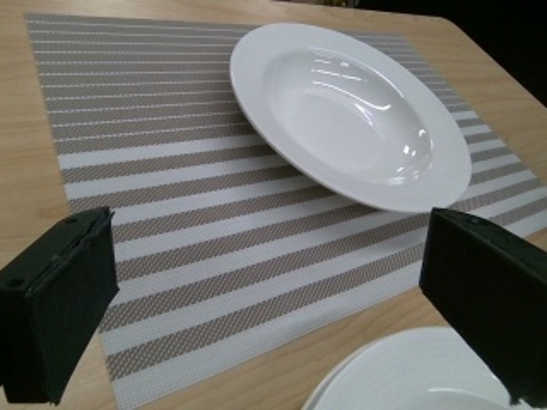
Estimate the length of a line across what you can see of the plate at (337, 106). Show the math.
Physical size ≈ 20.6 cm
Edge pixels: (236, 45), (464, 190)
Size in pixels = √((464 - 236)² + (190 - 45)²) = 270 px
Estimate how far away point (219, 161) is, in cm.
26.5
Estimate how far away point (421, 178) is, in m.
0.284
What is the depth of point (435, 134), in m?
0.320
